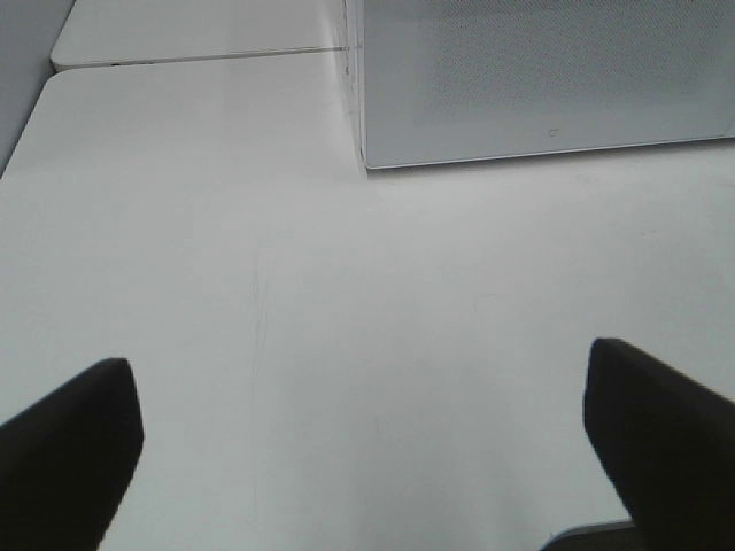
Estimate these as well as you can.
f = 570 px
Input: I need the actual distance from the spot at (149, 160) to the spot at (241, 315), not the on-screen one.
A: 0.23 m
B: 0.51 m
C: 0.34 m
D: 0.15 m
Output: A
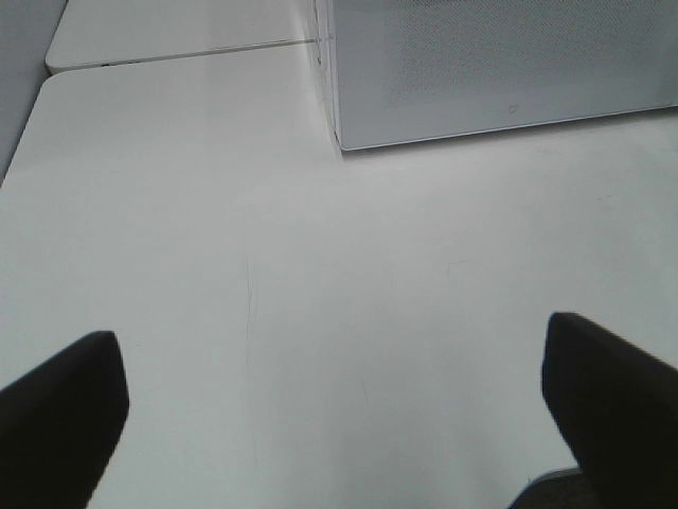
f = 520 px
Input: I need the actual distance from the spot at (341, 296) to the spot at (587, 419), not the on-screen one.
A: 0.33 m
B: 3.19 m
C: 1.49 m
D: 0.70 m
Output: A
